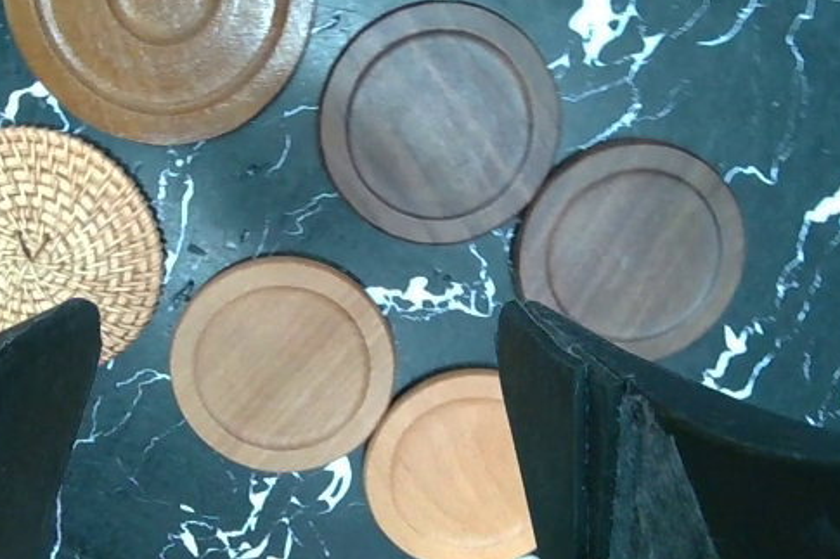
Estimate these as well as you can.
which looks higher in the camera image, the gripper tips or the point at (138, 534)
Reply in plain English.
The gripper tips are higher in the camera image.

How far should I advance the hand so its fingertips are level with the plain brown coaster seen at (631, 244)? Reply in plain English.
79 millimeters ahead.

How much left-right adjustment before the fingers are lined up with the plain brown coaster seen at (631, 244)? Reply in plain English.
124 millimeters to the right, more or less.

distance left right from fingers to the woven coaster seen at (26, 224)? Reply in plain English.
Looks like 107 millimeters to the left.

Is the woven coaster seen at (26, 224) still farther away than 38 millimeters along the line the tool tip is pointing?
Yes.

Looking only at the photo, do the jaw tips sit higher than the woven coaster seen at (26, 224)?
No.

